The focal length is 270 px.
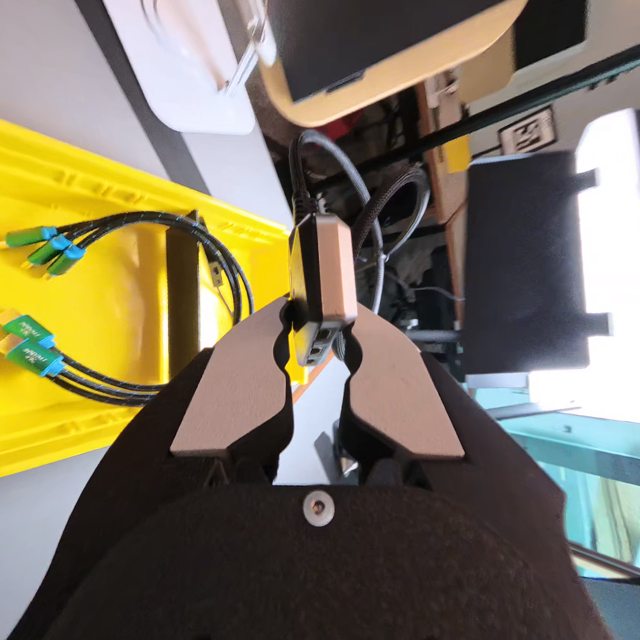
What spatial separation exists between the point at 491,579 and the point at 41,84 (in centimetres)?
43.1

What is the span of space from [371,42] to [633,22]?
224.94 inches

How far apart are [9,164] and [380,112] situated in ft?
9.37

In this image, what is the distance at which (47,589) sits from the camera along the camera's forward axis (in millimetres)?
43

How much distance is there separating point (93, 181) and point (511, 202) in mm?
324

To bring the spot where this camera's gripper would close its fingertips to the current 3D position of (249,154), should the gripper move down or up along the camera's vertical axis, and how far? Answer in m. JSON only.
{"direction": "up", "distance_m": 0.256}

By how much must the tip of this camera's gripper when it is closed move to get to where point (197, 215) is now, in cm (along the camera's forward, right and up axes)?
(12.7, -12.3, 9.8)

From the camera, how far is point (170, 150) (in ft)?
1.09

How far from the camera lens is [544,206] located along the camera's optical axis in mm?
191

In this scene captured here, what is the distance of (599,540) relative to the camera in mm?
4267

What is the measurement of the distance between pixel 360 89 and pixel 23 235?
320mm

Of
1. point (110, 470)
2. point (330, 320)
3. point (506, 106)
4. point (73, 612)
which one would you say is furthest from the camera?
point (506, 106)

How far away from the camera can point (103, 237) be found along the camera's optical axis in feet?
0.91

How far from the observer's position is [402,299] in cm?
229.3

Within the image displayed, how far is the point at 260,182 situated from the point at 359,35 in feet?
0.81

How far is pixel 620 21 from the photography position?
10.533 feet

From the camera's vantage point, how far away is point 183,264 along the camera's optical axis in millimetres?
289

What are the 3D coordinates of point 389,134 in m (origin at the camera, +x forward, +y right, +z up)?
(2.259, 0.587, 1.563)

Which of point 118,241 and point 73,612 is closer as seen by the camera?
point 73,612

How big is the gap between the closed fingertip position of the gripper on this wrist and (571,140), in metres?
5.60

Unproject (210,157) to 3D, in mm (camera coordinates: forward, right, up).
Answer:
(376, -153, 227)

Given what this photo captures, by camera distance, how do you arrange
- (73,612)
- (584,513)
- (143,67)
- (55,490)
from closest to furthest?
1. (73,612)
2. (55,490)
3. (143,67)
4. (584,513)

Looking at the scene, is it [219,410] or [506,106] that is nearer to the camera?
[219,410]

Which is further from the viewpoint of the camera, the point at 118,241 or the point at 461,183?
the point at 461,183

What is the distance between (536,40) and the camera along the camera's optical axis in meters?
0.94

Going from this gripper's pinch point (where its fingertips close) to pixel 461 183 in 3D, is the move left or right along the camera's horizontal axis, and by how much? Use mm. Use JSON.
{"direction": "right", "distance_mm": 876}

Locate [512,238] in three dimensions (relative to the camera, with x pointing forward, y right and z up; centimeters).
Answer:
(19.4, 13.9, 5.9)
